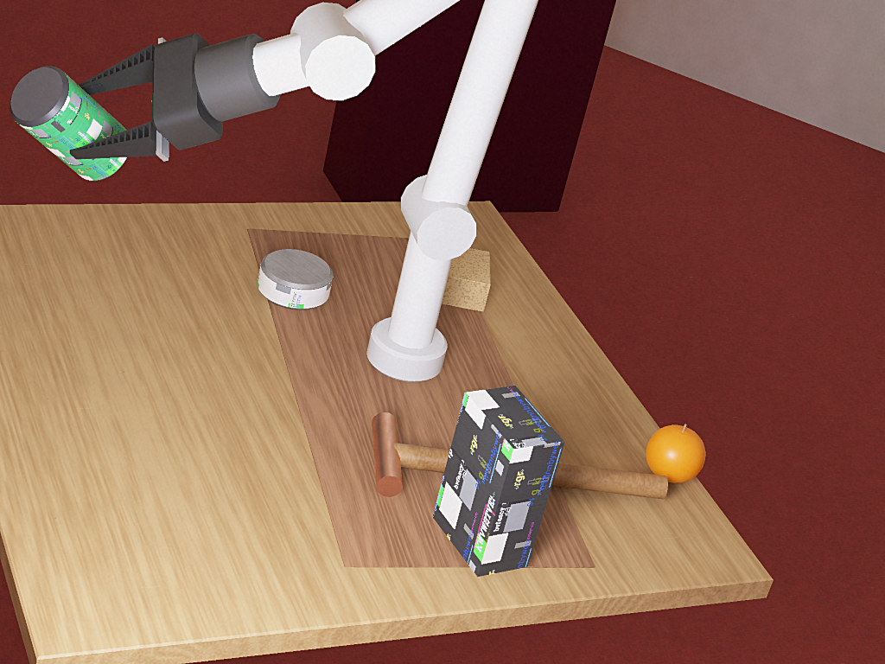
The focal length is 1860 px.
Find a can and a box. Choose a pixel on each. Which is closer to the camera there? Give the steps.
Can: at (295, 279), depth ≈ 213.6 cm
Box: at (497, 480), depth ≈ 175.8 cm
Comparison: 175.8 < 213.6
Closer to the camera: box
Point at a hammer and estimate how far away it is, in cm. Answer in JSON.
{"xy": [437, 460], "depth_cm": 192.3}
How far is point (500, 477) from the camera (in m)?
1.752
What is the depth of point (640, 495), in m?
1.970
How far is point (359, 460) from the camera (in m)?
1.929
